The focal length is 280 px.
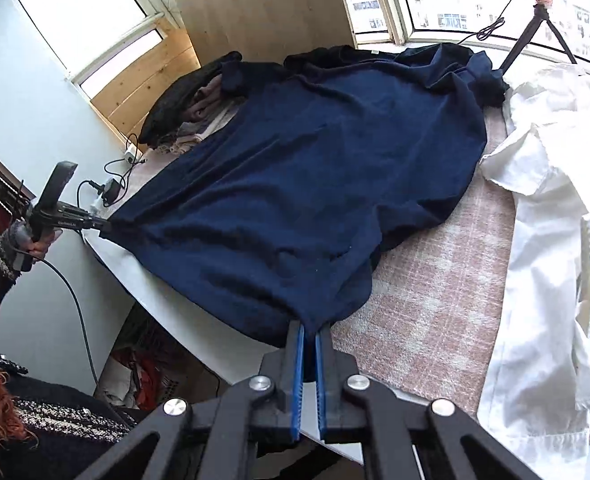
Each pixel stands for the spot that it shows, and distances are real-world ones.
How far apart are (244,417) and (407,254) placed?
210mm

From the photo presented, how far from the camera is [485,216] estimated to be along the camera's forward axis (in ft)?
0.721

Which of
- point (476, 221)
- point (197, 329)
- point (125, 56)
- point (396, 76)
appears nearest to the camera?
point (476, 221)

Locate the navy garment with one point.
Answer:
(308, 190)

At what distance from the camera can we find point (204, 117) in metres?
0.565

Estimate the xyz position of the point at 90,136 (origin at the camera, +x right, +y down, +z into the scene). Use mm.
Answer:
(-649, -338, 659)

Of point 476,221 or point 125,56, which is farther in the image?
point 125,56

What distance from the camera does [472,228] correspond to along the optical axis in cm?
21.9

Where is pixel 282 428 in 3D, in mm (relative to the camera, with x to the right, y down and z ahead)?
(-4, 51, 63)

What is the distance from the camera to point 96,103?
63.9 centimetres

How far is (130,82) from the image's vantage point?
0.689 metres

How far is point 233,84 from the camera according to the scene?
571 millimetres

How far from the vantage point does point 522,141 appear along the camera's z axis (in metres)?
0.193

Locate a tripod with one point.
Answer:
(534, 23)

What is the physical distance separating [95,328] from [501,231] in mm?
1122

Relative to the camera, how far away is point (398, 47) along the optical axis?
0.520 m

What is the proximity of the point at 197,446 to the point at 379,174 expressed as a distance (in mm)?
284

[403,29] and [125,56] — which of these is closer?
[403,29]

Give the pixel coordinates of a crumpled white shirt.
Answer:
[578, 226]

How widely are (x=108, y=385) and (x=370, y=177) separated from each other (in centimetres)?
112.1
